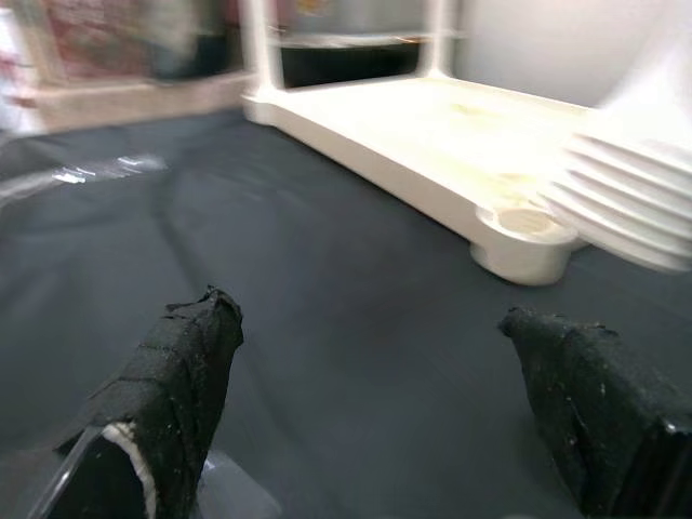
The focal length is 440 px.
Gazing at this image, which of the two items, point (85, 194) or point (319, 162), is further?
point (319, 162)

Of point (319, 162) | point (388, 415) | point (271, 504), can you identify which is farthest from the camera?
point (319, 162)

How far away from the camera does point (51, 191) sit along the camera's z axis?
0.461 meters

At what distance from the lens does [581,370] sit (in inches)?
3.00

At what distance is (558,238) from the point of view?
308 millimetres

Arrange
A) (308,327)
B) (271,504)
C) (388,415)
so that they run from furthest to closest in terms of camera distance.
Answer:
(308,327) > (388,415) > (271,504)

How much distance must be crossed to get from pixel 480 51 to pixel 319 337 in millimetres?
817

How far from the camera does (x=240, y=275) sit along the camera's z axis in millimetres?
333

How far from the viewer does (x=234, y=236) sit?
0.383 meters

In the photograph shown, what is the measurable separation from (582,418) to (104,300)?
315 millimetres

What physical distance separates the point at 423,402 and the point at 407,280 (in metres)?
0.113

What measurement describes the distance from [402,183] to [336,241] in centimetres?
10.5

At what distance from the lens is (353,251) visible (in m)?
0.363

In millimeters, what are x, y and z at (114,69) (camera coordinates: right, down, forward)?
(-512, -421, 963)

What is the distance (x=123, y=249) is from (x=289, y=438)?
9.37 inches

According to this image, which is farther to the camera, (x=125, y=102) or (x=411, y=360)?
(x=125, y=102)

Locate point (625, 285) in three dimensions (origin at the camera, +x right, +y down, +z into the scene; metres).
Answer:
(0.202, 0.018, 0.318)

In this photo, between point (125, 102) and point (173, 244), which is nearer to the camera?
point (173, 244)

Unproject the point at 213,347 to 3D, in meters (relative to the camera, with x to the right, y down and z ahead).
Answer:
(-0.026, 0.017, 0.086)

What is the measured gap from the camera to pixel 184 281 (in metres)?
0.327

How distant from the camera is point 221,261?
35.1 centimetres

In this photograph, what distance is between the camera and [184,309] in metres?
0.087

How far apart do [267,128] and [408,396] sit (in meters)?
0.528
